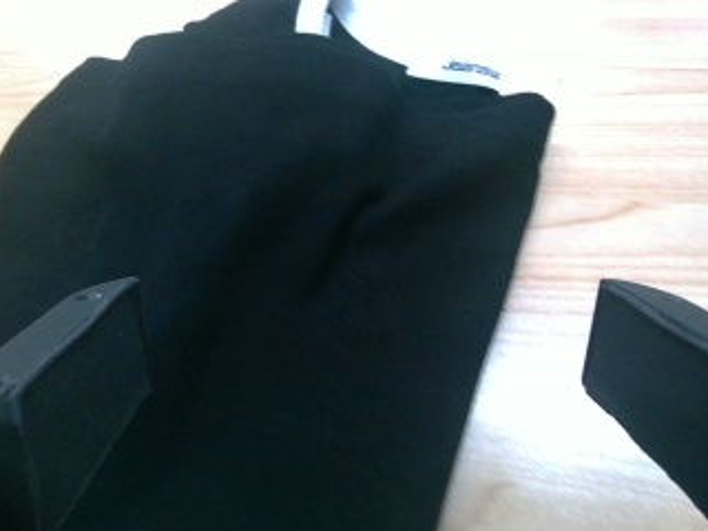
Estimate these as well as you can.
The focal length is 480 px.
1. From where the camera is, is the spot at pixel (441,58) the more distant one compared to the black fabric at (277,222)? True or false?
True.
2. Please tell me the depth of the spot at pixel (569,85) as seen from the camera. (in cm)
20.1 centimeters.
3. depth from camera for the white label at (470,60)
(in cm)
20.9 centimeters.
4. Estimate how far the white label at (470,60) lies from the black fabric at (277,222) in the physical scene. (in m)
0.121 meters.
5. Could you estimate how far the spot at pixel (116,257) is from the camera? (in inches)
6.0 inches.
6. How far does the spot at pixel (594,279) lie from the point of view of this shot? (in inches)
6.3 inches.
